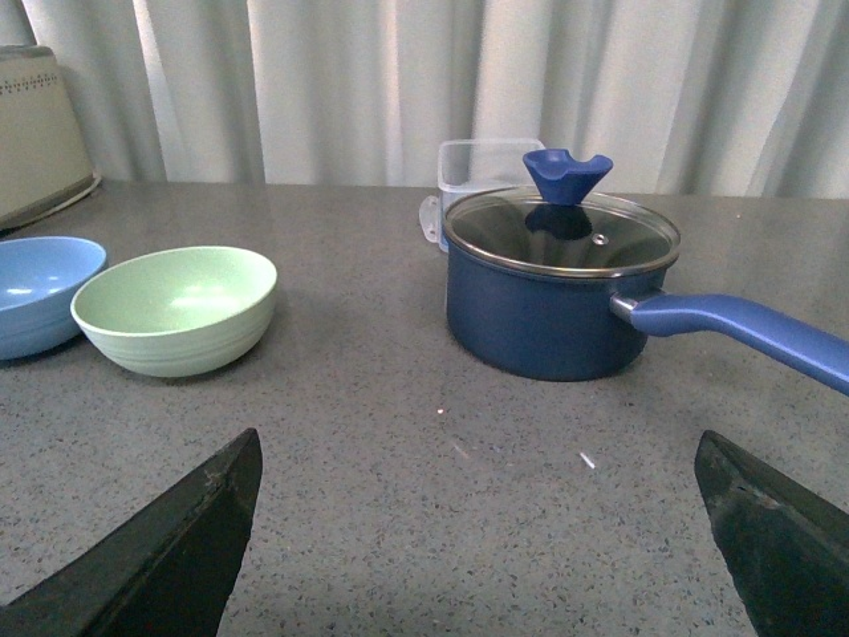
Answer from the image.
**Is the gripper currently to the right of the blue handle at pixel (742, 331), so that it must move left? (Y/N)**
N.

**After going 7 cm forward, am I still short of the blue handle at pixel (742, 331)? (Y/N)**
Y.

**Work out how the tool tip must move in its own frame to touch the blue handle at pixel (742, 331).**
Right: 15.0 cm, down: 6.4 cm, forward: 15.0 cm.

